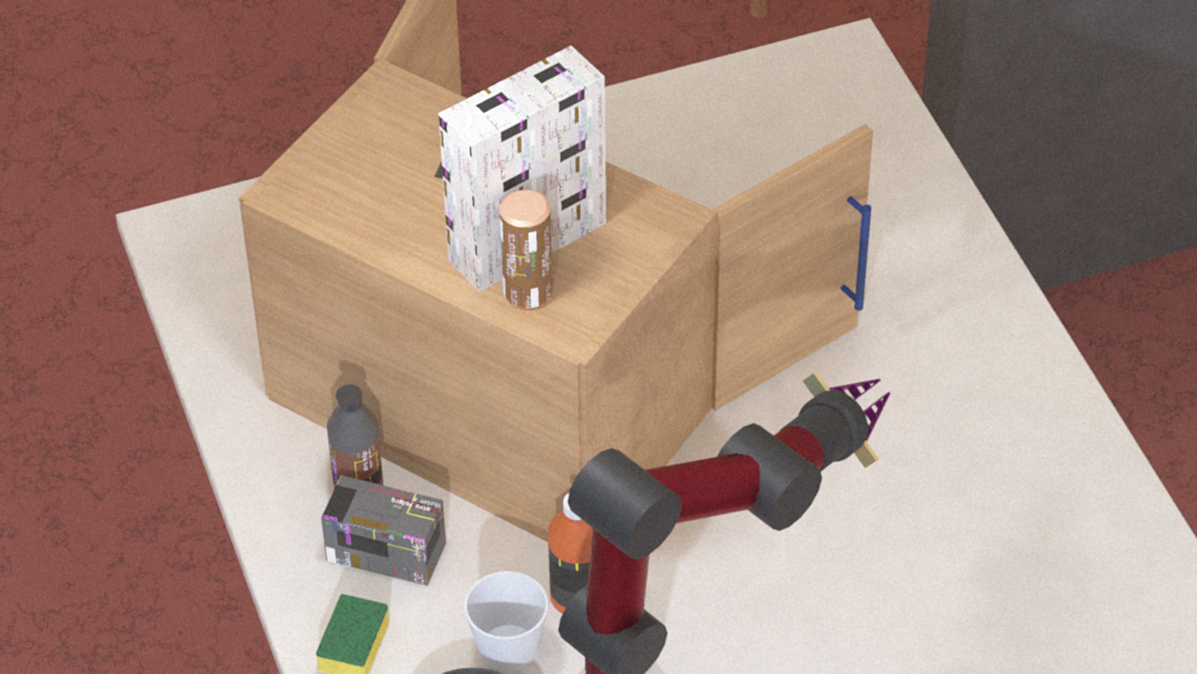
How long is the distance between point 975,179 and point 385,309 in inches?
56.61

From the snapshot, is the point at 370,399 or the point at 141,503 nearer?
the point at 370,399

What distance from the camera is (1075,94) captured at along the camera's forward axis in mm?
4522

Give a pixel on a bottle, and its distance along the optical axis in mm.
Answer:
[354,438], 3466 mm

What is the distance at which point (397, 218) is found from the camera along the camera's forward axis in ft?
11.161

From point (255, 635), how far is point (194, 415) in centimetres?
82.6

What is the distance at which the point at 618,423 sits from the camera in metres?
3.411

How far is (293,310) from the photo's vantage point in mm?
3507

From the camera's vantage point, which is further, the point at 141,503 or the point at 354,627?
the point at 141,503

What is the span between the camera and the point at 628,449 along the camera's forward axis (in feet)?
11.389

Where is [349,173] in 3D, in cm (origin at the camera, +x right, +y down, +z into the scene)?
(-27.7, -18.2, 344.9)

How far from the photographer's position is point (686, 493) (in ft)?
10.117

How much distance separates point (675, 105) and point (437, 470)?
689 millimetres

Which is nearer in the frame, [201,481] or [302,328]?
[302,328]

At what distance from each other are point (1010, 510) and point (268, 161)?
1865 mm

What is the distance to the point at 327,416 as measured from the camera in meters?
3.618

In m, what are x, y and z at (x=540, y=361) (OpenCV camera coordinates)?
(-0.061, 0.026, 3.292)

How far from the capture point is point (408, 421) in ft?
11.558
